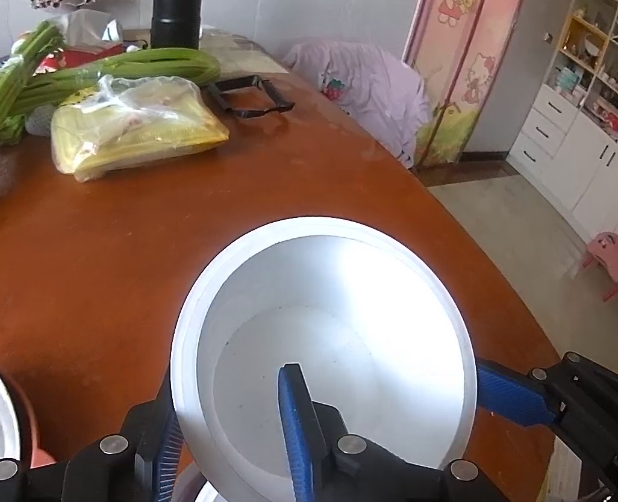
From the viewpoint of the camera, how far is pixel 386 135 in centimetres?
135.2

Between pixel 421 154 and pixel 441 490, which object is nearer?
pixel 441 490

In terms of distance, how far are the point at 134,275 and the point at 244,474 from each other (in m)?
0.262

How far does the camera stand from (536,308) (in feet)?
5.436

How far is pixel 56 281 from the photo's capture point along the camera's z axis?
278 mm

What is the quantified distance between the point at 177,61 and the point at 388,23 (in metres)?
1.186

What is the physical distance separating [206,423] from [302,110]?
62.0cm

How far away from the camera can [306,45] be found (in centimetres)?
117.6

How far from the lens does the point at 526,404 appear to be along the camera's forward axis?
0.384ft

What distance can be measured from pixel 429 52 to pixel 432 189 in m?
0.807

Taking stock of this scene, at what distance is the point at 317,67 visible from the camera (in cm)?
120.7

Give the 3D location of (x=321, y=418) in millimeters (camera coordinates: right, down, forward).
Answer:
(5, 45, 93)

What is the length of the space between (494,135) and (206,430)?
9.702 ft

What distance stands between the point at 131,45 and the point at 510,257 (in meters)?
2.001

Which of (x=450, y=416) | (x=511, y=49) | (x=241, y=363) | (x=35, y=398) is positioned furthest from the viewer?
(x=511, y=49)

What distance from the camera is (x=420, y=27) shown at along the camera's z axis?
1449 millimetres

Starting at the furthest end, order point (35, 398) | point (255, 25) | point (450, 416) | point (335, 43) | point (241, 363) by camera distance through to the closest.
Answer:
1. point (335, 43)
2. point (255, 25)
3. point (35, 398)
4. point (241, 363)
5. point (450, 416)

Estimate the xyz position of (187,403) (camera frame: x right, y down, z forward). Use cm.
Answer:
(-3.2, 4.1, 9.0)

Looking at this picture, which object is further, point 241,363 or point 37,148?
point 37,148

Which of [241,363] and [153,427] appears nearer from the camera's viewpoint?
[153,427]

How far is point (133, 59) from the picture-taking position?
0.505 meters

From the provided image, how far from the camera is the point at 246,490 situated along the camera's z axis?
83 millimetres

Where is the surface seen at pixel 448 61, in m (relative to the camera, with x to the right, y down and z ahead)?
(0.772, -0.990, 1.688)
